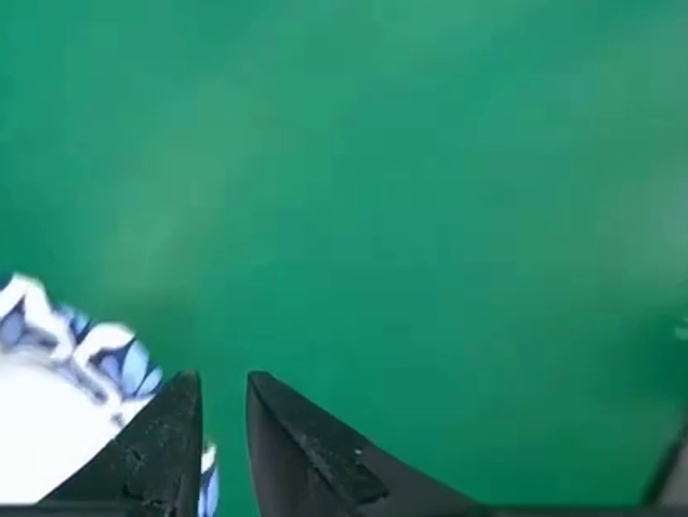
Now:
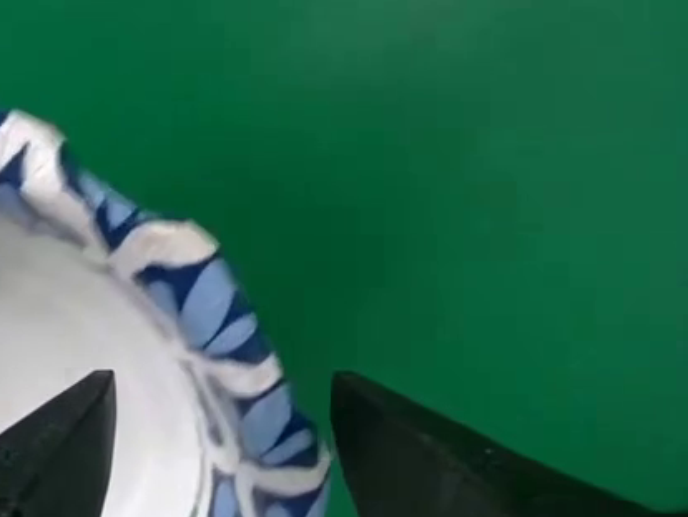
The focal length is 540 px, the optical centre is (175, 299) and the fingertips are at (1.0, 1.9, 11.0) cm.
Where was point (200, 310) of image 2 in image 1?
[131, 370]
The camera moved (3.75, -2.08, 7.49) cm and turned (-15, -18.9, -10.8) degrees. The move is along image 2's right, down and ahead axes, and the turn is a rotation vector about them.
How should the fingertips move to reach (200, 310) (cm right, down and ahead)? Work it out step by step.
In image 1: (131, 370)
Lens distortion: small
Without the rotation = (131, 370) rotated by (15, 18.9, 10.8) degrees = (313, 235)
Parallax in x = 313 - 200 = 113 px
Pixels from centre = 313 - 175 = 138 px
Depth = (focal length * move right - pixels from centre * move ahead) / parallax = (540 * 3.75 - 138 * 7.49) / 113 = (2025 - 1033.62) / 113 = 991.38 / 113 = 8.8 cm
Right of the camera = (x - centre x) * depth / focal length = (200 - 175) * 8.8 / 540 = 0.4 cm
Down from the camera = (y - centre y) * depth / focal length = (310 - 299) * 8.8 / 540 = 0.2 cm
Offset = (right, down, depth) - fingertips = (0.4, 0.2, 8.8) - (1.0, 1.9, 11.0) = (-0.6, -1.7, -2.2) cm
Is that point where the fingertips would close? no
